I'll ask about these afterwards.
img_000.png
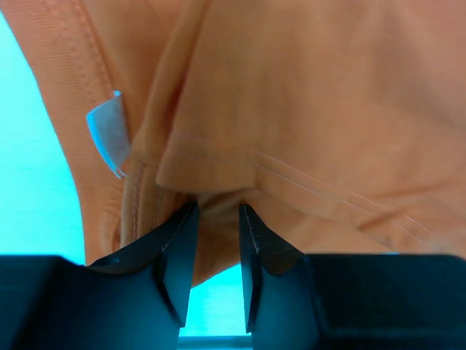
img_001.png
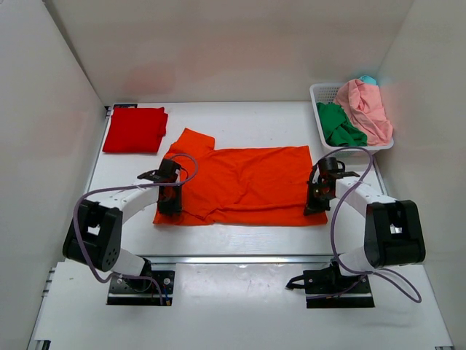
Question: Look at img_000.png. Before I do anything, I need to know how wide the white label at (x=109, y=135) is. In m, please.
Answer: 0.015 m

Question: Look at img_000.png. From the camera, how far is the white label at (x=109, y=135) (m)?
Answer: 0.121 m

